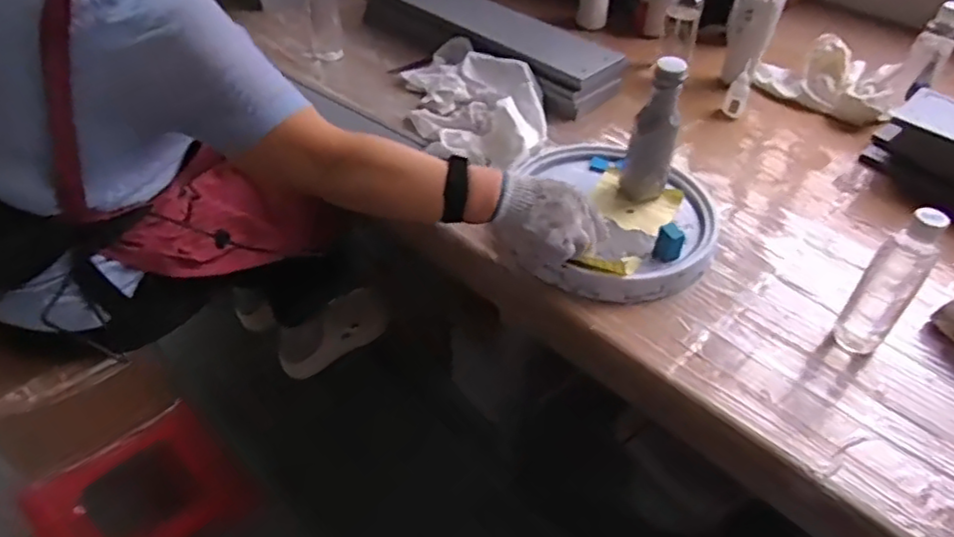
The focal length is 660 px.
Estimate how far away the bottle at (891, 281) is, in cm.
74.2
